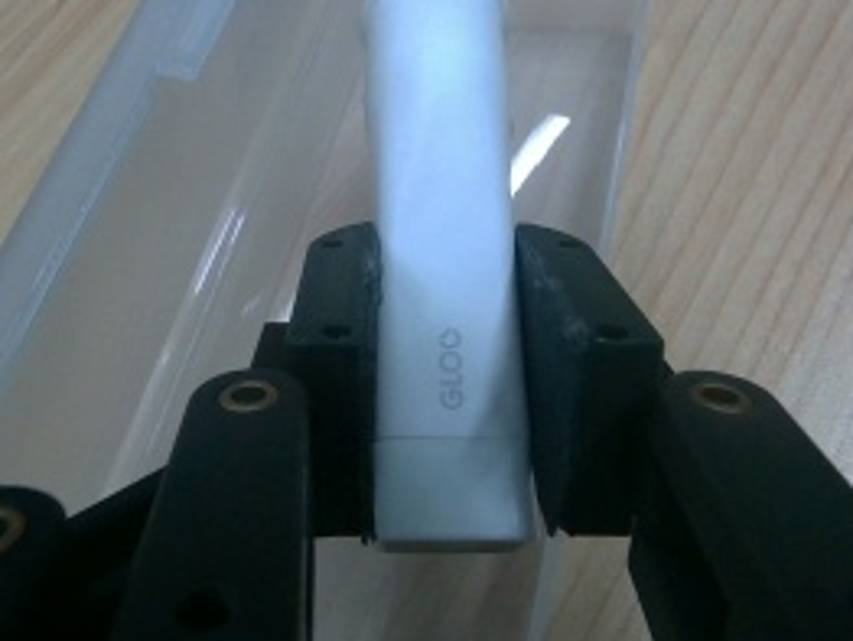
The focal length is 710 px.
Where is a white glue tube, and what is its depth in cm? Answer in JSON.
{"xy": [450, 476], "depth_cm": 8.4}
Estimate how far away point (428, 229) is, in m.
0.096
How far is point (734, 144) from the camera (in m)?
0.150
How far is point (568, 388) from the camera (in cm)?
7.5
